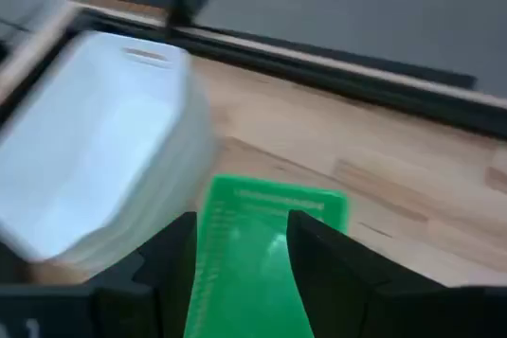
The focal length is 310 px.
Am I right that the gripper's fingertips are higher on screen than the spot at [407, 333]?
yes
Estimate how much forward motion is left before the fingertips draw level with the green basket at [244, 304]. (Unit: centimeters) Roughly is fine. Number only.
12
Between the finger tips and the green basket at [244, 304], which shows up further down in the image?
the green basket at [244, 304]
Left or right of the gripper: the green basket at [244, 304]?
right
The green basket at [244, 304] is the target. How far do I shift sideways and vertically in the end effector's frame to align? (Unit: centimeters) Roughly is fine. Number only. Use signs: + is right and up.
[2, -15]
